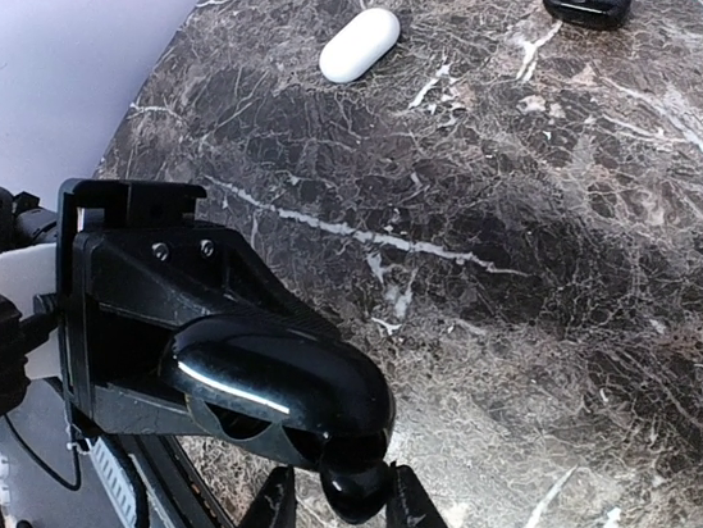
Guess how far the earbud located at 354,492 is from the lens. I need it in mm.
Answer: around 80mm
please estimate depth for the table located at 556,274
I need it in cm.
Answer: around 19.7cm
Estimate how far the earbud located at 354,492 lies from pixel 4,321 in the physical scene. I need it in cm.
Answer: around 9.9cm
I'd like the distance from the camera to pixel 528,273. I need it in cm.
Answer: around 20.5cm
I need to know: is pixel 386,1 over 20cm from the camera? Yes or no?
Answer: yes
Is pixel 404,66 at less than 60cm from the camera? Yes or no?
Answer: yes
